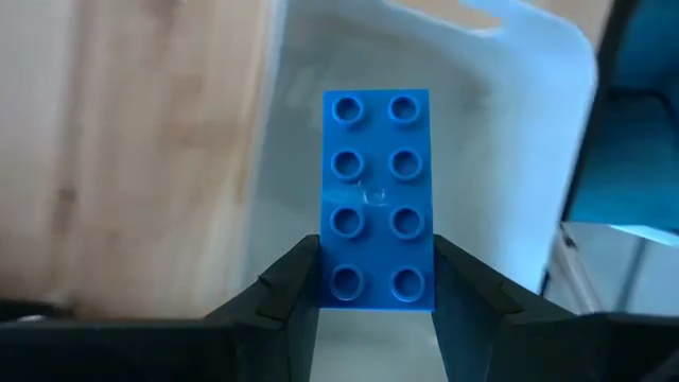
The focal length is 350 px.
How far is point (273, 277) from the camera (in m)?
0.076
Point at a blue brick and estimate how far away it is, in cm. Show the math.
Pixel: (378, 196)
Opposite edges: (377, 90), (377, 310)
Apparent size = 310 - 90 = 220 px
Real size ~ 6.1 cm
Depth = focal length * real size / apparent size = 350 * 6.1 / 220 = 9.7 cm
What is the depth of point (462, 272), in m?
0.079
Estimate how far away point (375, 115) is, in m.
0.099
